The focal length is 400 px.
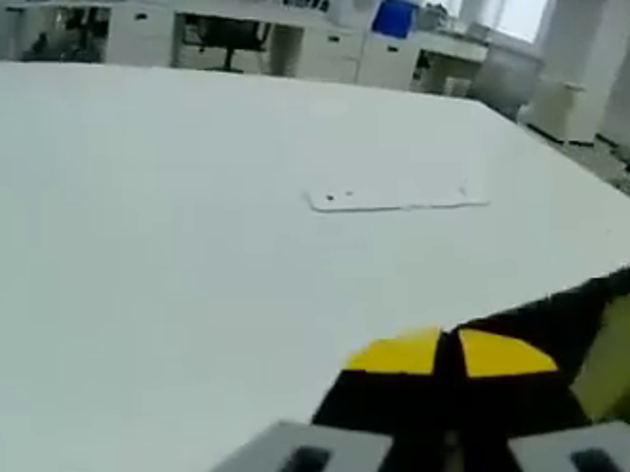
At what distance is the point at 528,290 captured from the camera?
43.1 cm

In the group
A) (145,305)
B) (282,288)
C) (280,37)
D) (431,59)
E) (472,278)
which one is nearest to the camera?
(145,305)

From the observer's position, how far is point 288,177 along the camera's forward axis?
22.74 inches

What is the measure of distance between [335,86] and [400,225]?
64.2cm

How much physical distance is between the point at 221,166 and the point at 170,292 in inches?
10.12

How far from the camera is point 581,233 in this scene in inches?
22.07

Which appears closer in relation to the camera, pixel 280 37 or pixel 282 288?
pixel 282 288

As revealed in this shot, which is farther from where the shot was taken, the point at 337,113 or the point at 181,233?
the point at 337,113

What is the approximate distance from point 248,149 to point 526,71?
2.433 meters

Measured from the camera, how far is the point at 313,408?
29.3 cm

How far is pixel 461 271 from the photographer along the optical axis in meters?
0.452

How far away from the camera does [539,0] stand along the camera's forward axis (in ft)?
13.937

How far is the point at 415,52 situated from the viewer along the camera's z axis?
2368 millimetres

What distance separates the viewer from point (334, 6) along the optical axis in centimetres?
237.6

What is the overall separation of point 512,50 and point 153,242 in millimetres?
2725

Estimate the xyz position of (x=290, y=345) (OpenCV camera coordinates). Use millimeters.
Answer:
(-25, 94, 340)

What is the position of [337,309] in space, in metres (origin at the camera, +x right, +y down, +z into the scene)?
(0.019, 0.070, 0.383)

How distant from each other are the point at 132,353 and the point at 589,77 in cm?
462.3

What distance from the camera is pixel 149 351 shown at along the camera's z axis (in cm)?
30.7

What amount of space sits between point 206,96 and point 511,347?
0.828 m

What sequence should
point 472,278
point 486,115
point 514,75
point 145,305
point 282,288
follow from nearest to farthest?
point 145,305 → point 282,288 → point 472,278 → point 486,115 → point 514,75

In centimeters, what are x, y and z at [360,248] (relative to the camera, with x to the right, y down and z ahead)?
(5.3, 1.4, 46.8)

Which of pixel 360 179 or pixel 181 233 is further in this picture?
pixel 360 179
